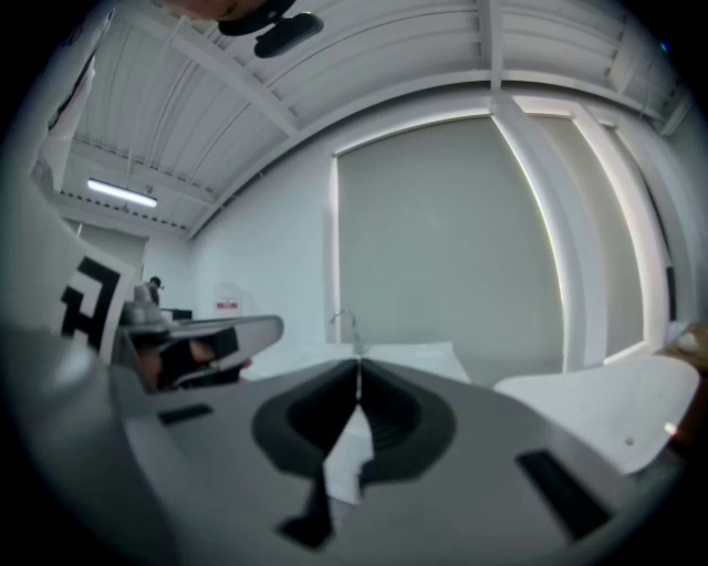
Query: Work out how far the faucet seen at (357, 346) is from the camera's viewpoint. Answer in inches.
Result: 35.3 inches
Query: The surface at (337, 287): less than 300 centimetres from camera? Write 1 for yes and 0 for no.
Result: 1
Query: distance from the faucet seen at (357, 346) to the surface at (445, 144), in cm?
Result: 161.7 centimetres
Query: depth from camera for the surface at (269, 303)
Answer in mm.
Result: 1365 millimetres
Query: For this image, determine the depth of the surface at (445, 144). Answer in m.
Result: 1.009 metres
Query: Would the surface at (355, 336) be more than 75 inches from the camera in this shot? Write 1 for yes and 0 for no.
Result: 0
